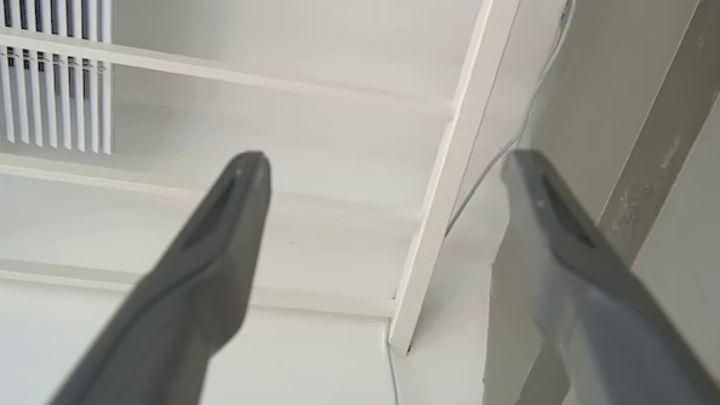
Q1. Estimate how far from the lens the spot at pixel (62, 201) is.
A1. Depth: 1020 millimetres.

Q2. How far from the camera would you say the spot at pixel (513, 331) is?
A2. Depth: 997 millimetres.

Q3. Let me check the distance from the spot at pixel (446, 355) to the spot at pixel (638, 102).
A3. Approximately 578 millimetres.

Q4. closer to camera: the spot at pixel (446, 355) or the spot at pixel (638, 102)?
A4. The spot at pixel (638, 102) is closer to the camera.

Q5. depth of the spot at pixel (588, 55)
A5. I'd estimate 841 millimetres.

Q6. the depth at the spot at pixel (183, 155)?
A6. It's roughly 1061 millimetres from the lens.

Q7. Straight-line distance, the spot at pixel (588, 55) to the spot at pixel (80, 323)?
A7. Approximately 906 millimetres.

Q8. Work out how far the spot at pixel (80, 323) is from the camera's viewpoint.
A8. Looks like 1010 millimetres.

